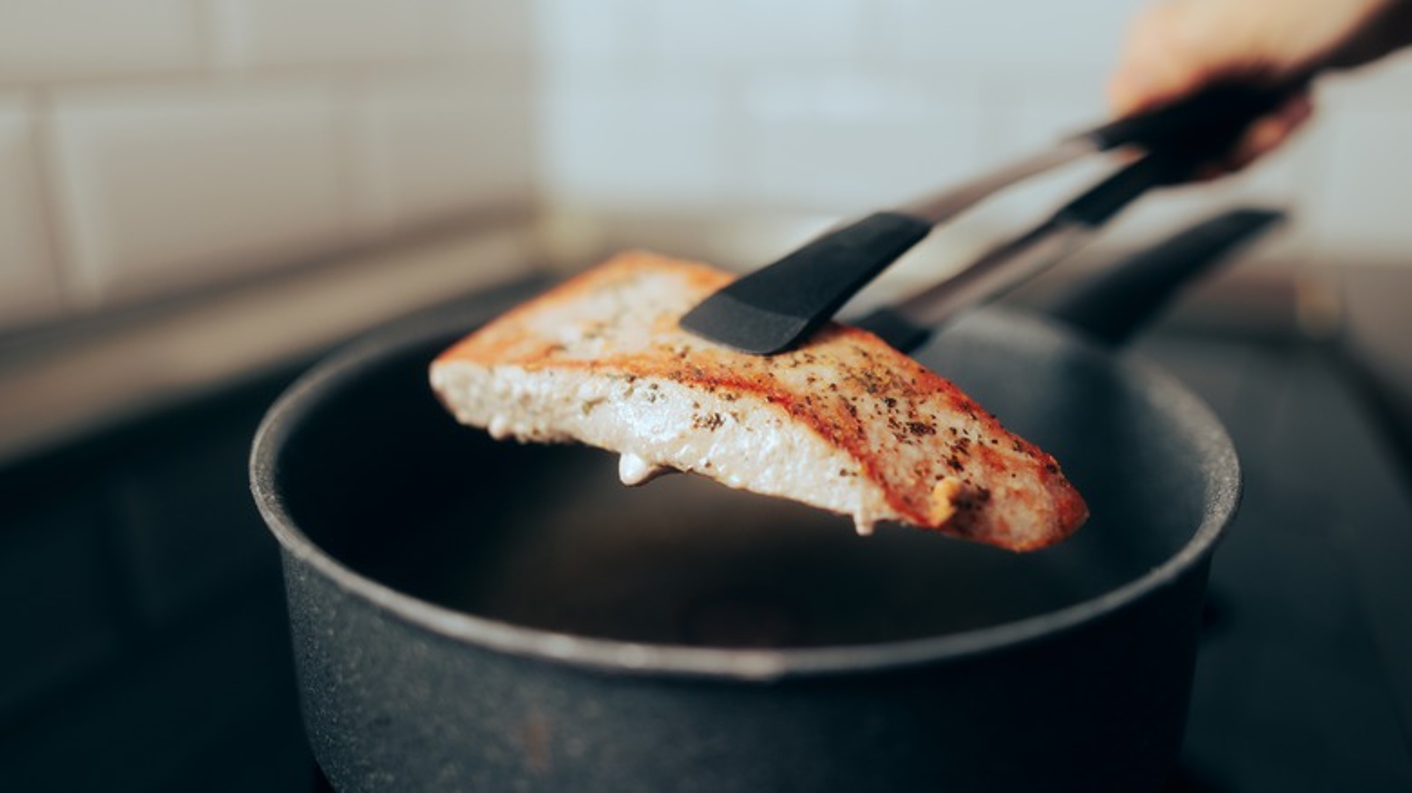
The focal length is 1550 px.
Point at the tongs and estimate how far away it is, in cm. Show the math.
Position in the image: (996, 270)
Edges: (686, 330), (1284, 96)
Span in the image = √((1284 − 686)² + (330 − 96)²) = 642 px
True span ≈ 16.9 cm
Distance from the camera = focal length × true span ÷ span in the image = 1550 × 16.9 ÷ 642 = 40.8 cm
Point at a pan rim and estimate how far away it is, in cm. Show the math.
Position in the image: (699, 656)
Edges: (272, 533), (1206, 554)
Span in the image = √((1206 − 272)² + (554 − 533)²) = 934 px
True span ≈ 17.3 cm
Distance from the camera = focal length × true span ÷ span in the image = 1550 × 17.3 ÷ 934 = 28.7 cm
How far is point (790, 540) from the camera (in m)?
0.473
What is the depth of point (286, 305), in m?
0.620
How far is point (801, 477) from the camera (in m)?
0.343
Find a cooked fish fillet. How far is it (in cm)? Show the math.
Position in the image: (752, 411)
Edges: (469, 335), (1083, 504)
Span in the image = √((1083 − 469)² + (504 − 335)²) = 637 px
True span ≈ 14.6 cm
Distance from the camera = focal length × true span ÷ span in the image = 1550 × 14.6 ÷ 637 = 35.5 cm
